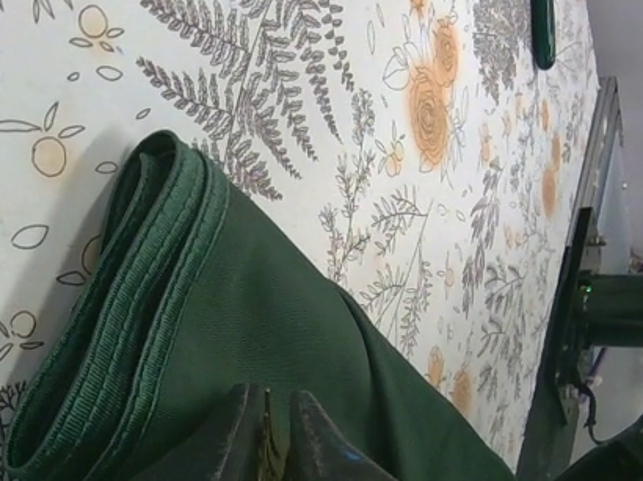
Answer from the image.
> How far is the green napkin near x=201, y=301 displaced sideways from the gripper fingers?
Left: 1.6 centimeters
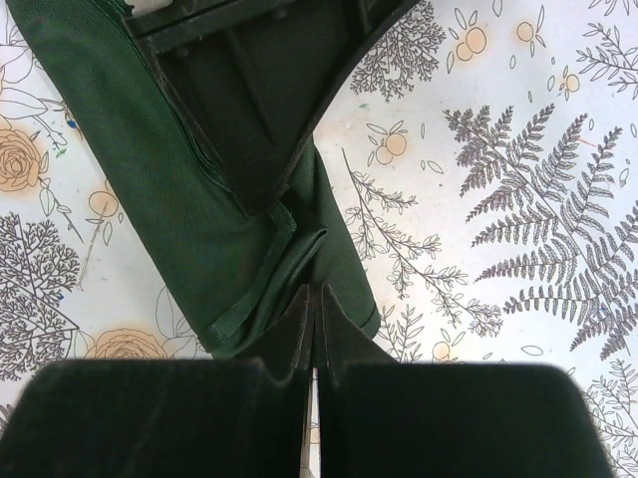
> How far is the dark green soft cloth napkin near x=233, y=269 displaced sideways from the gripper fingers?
Left: 3.8 centimeters
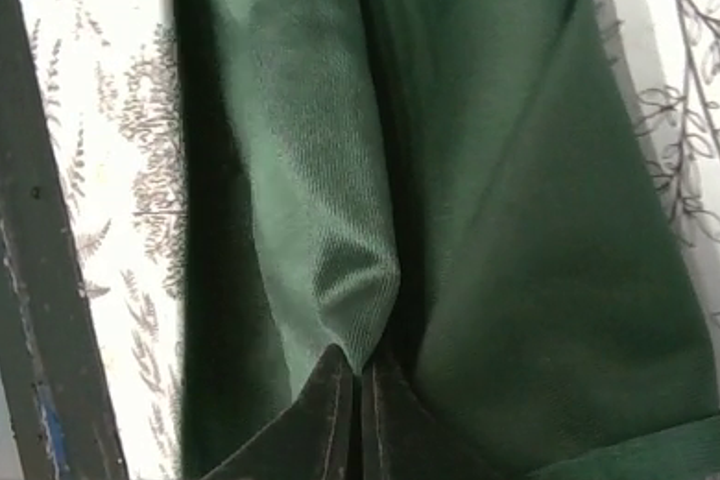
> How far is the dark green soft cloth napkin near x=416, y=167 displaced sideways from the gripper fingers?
Right: 1.1 centimeters
